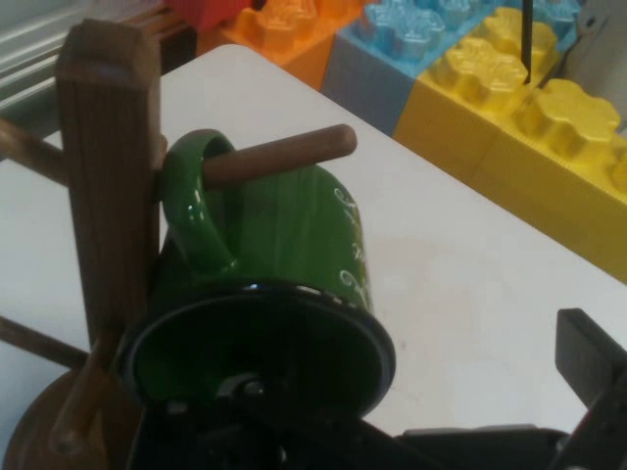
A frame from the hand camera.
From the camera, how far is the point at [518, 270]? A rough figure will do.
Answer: 57 cm
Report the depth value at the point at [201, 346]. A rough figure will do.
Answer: 21 cm
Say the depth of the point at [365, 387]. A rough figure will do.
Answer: 21 cm
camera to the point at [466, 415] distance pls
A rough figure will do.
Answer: 46 cm
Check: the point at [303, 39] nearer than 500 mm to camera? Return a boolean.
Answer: false
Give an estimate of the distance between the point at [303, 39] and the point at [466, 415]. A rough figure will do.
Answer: 63 cm
